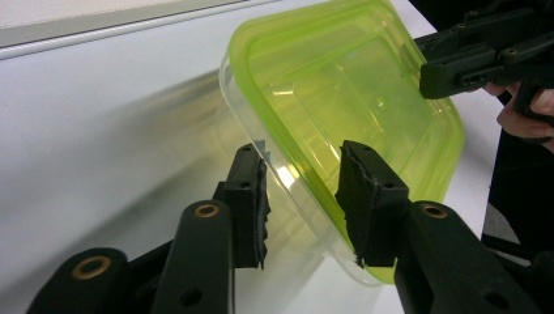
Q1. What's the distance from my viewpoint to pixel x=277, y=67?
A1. 155 millimeters

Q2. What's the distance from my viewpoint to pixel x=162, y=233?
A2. 115 millimeters

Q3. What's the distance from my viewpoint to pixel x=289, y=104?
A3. 163 millimeters

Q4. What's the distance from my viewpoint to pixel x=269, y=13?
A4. 227 millimeters

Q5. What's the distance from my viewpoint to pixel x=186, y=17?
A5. 174 millimeters

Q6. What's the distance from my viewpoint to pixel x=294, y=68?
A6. 164 millimeters

